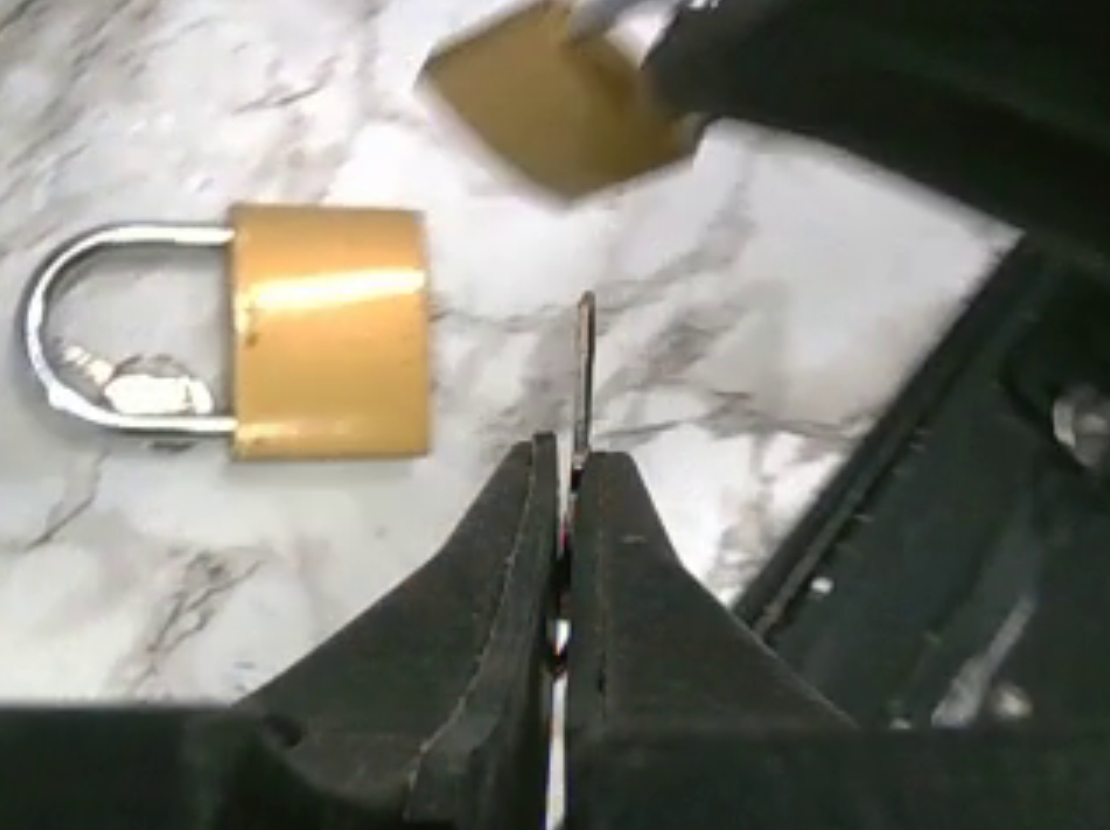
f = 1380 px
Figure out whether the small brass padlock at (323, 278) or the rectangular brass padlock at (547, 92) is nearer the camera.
The rectangular brass padlock.
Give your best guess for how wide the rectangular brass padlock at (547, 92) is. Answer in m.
0.034m.
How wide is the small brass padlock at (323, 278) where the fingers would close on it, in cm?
5.6cm.
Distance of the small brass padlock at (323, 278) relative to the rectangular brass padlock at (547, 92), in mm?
152mm.
